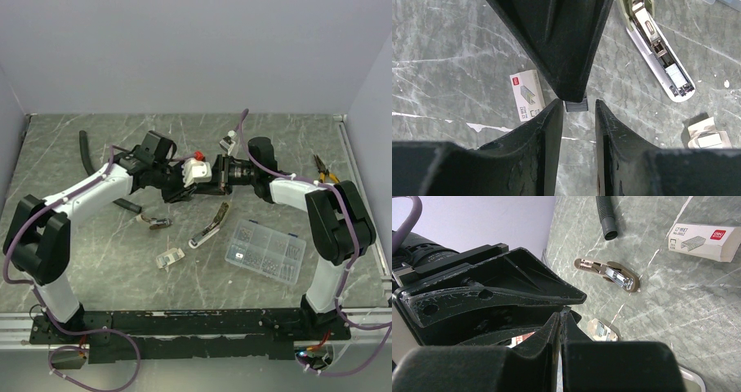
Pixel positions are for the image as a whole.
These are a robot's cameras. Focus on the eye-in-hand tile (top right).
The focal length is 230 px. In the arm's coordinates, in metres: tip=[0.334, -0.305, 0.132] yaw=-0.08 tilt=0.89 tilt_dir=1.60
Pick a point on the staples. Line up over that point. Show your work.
Staples: pixel (577, 105)
Going straight down, the gripper lands at: (578, 103)
Error right in the image ≈ 0.002 m
Error up in the image ≈ 0.001 m
Image right, in the arm's axes = (cos(yaw), sin(yaw)) = (cos(-0.08), sin(-0.08)) = (0.997, -0.080)
Image up, in the arm's axes = (-sin(yaw), cos(yaw)) = (0.080, 0.997)
Move = error right × image right + error up × image up = 0.002 × (0.997, -0.080) + 0.001 × (0.080, 0.997) = (0.002, 0.001) m
New position = tip + move = (0.334, -0.305) + (0.002, 0.001) = (0.336, -0.304) m
Length of the move = √(0.002² + 0.001²) = 0.002 m
Lined up before moving (within 0.02 m)? 0.002 < 0.02, so yes
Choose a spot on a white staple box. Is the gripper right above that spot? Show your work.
White staple box: pixel (526, 94)
Going straight down, the gripper lands at: (578, 103)
Error right in the image ≈ -0.075 m
Error up in the image ≈ -0.002 m
Image right, in the arm's axes = (cos(yaw), sin(yaw)) = (cos(-0.08), sin(-0.08)) = (0.997, -0.080)
Image up, in the arm's axes = (-sin(yaw), cos(yaw)) = (0.080, 0.997)
Move = error right × image right + error up × image up = -0.075 × (0.997, -0.080) + (-0.002) × (0.080, 0.997) = (-0.075, 0.004) m
New position = tip + move = (0.334, -0.305) + (-0.075, 0.004) = (0.259, -0.301) m
Length of the move = √((-0.075)² + 0.004²) = 0.075 m
Lined up (within 0.02 m)? 0.075 ≥ 0.02, so no
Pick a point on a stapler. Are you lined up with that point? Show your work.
Stapler: pixel (656, 48)
Going straight down, the gripper lands at: (578, 103)
Error right in the image ≈ 0.063 m
Error up in the image ≈ 0.046 m
Image right, in the arm's axes = (cos(yaw), sin(yaw)) = (cos(-0.08), sin(-0.08)) = (0.997, -0.080)
Image up, in the arm's axes = (-sin(yaw), cos(yaw)) = (0.080, 0.997)
Move = error right × image right + error up × image up = 0.063 × (0.997, -0.080) + 0.046 × (0.080, 0.997) = (0.066, 0.041) m
New position = tip + move = (0.334, -0.305) + (0.066, 0.041) = (0.400, -0.264) m
Length of the move = √(0.066² + 0.041²) = 0.078 m
Lined up (within 0.02 m)? 0.078 ≥ 0.02, so no
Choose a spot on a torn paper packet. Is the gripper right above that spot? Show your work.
Torn paper packet: pixel (706, 134)
Going straight down, the gripper lands at: (578, 103)
Error right in the image ≈ 0.121 m
Error up in the image ≈ -0.045 m
Image right, in the arm's axes = (cos(yaw), sin(yaw)) = (cos(-0.08), sin(-0.08)) = (0.997, -0.080)
Image up, in the arm's axes = (-sin(yaw), cos(yaw)) = (0.080, 0.997)
Move = error right × image right + error up × image up = 0.121 × (0.997, -0.080) + (-0.045) × (0.080, 0.997) = (0.117, -0.055) m
New position = tip + move = (0.334, -0.305) + (0.117, -0.055) = (0.451, -0.360) m
Length of the move = √(0.117² + (-0.055)²) = 0.129 m
Lined up (within 0.02 m)? 0.129 ≥ 0.02, so no
